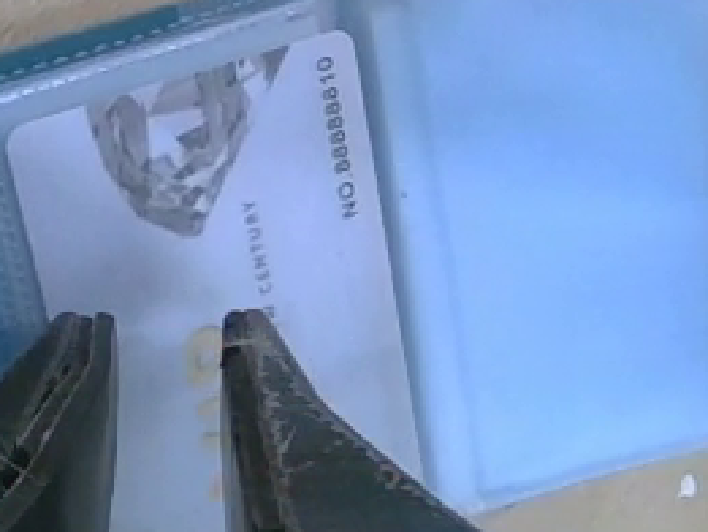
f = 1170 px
Has the point at <207, 430> got more than 22 centimeters of space between it and the camera?
[A] Yes
[B] No
Answer: B
How far back from the lens is the open wallet at <565, 202>?
[A] 20.0 centimeters
[B] 37.7 centimeters
[C] 5.7 centimeters
[D] 10.6 centimeters
Answer: A
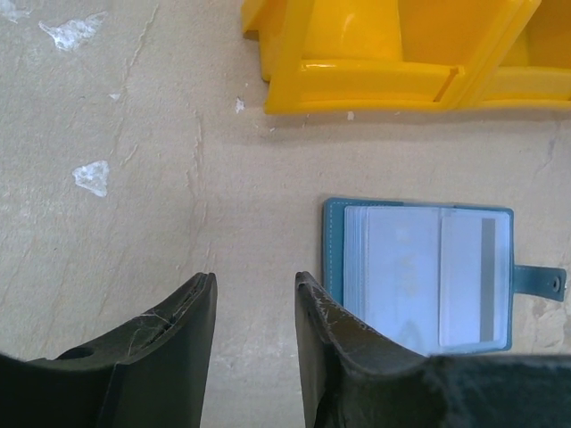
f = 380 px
Has the point at <368, 164> got more than 15 centimeters of space between it and the camera?
[A] Yes
[B] No
Answer: A
How far back from the lens is the bench at <25, 250>?
[A] 17.0 centimeters
[B] 9.6 centimeters
Answer: A
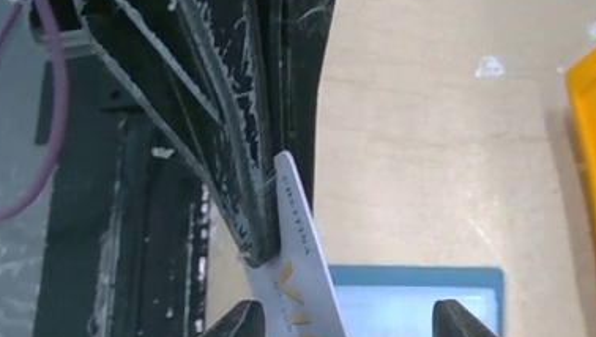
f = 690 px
Has the point at <218, 38> got more than 20 centimeters of space between it and the camera?
[A] Yes
[B] No
Answer: B
How far back from the lens is the point at <156, 251>?
[A] 6.6 centimeters
[B] 43.0 centimeters
[C] 12.4 centimeters
[D] 23.1 centimeters
Answer: B
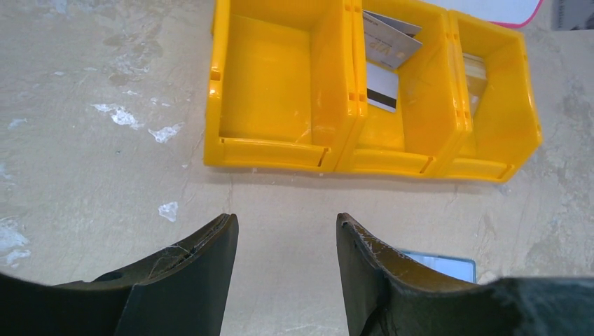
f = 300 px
Has the tan-looking card at <476, 70> got more than 60 centimeters of space between it and the camera?
[A] No
[B] Yes
Answer: A
How far back from the lens is the point at <496, 209>?
[A] 410.3 centimeters
[B] 86.8 centimeters
[C] 188.7 centimeters
[D] 39.9 centimeters
Answer: D
